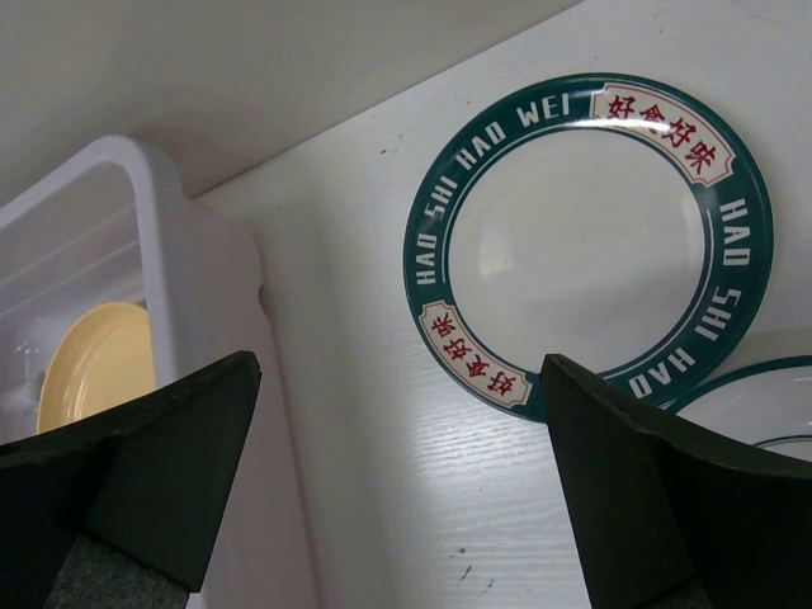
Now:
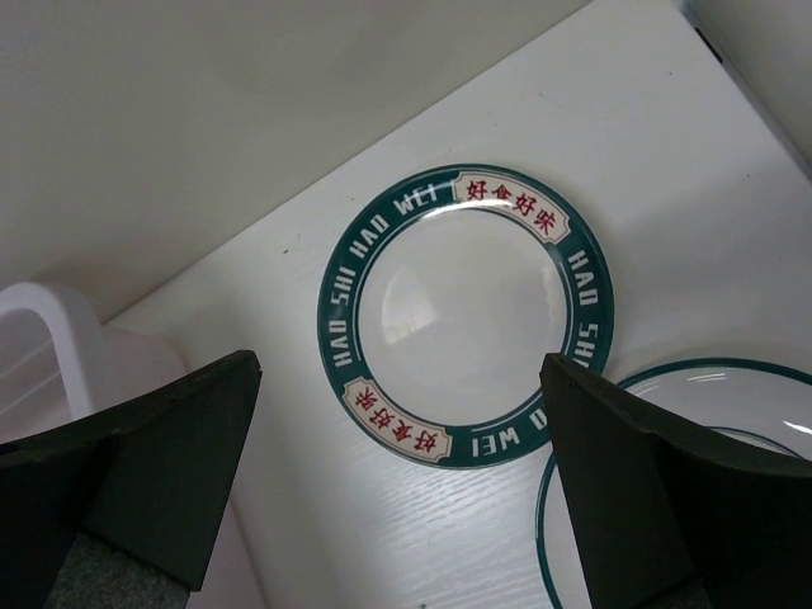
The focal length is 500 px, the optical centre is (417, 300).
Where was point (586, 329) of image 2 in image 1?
[724, 294]
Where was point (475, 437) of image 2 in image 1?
hidden
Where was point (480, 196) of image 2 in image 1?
[623, 115]
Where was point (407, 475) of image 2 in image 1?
[473, 414]
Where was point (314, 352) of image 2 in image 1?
[396, 263]
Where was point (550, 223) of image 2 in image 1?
[706, 160]
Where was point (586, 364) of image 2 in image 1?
[714, 336]
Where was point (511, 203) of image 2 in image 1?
[662, 129]
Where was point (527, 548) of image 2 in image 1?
hidden
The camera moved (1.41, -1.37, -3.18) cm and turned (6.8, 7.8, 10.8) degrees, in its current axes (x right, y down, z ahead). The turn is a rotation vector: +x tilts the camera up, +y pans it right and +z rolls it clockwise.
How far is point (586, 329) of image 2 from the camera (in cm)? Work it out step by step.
Match in image 1: (724, 294)
Lens distortion: small
With the camera's turn undone = (724, 294) rotated by (-6.8, -7.8, -10.8) degrees = (636, 304)
Disparity in x = 636 - 586 = 50 px
Pixels from centre = 636 - 417 = 219 px
Depth = (focal length × move right - pixels from centre × move ahead) / disparity = (500 × 1.41 - 219 × (-3.18)) / 50 = (705 - (-696.42)) / 50 = 1401.42 / 50 = 28.0 cm
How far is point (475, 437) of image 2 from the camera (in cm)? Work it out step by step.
Match in image 1: hidden, so can't triangulate
Depth ≈ 28.6 cm
